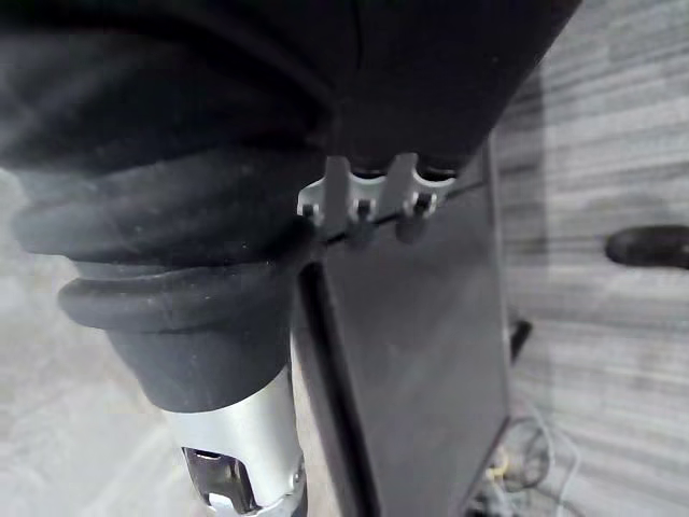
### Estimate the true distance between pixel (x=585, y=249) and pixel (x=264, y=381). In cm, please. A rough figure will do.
66 cm

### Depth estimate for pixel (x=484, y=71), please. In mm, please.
56 mm

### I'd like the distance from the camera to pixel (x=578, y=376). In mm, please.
637 mm

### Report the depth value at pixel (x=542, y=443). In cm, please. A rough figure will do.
74 cm

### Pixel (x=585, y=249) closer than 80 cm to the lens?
Yep

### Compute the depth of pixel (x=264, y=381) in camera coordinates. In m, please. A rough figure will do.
0.07 m

